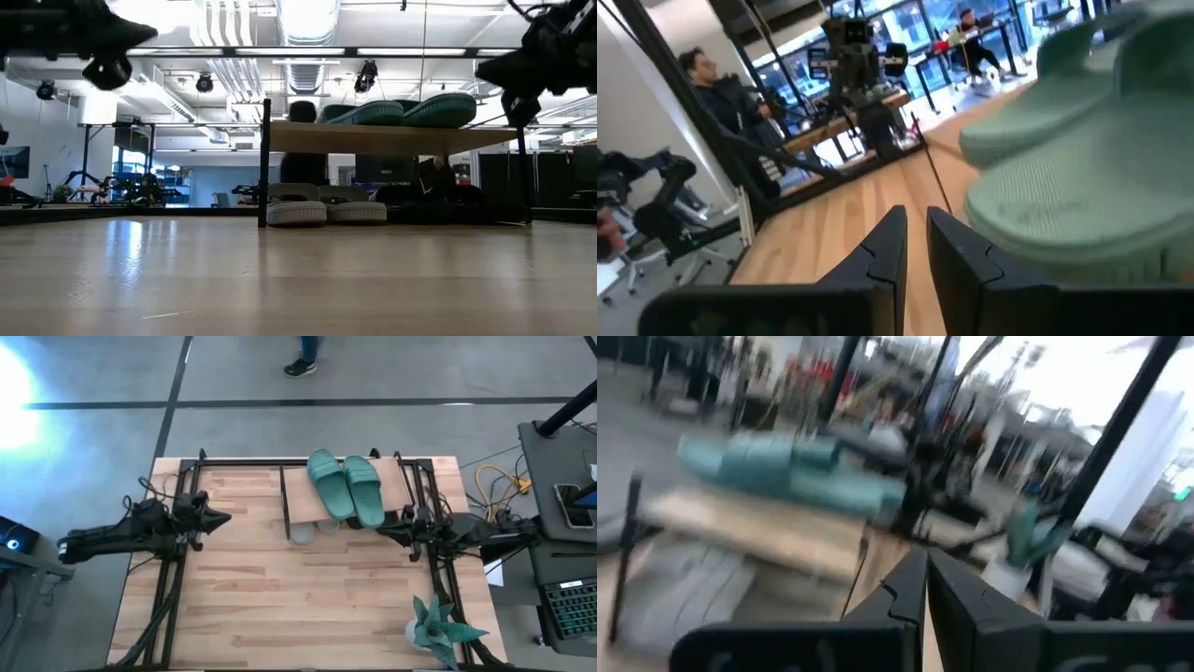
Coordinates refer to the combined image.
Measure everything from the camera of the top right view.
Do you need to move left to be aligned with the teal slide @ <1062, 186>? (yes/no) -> No
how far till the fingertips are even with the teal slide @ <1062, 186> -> About 2 centimetres, forward only.
